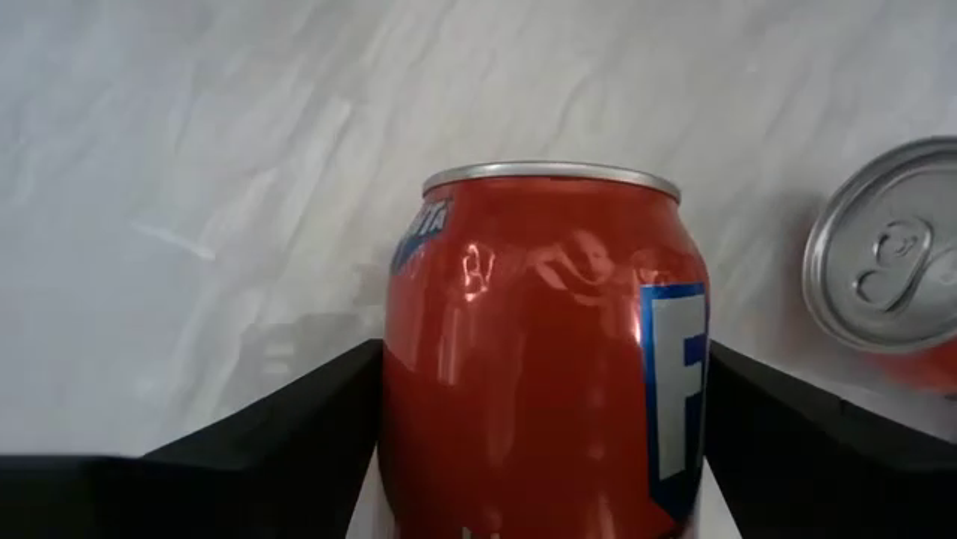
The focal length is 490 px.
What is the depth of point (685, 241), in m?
0.083
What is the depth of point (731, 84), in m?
0.137
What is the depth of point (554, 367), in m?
0.071
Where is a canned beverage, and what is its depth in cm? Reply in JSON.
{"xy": [543, 406], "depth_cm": 7.1}
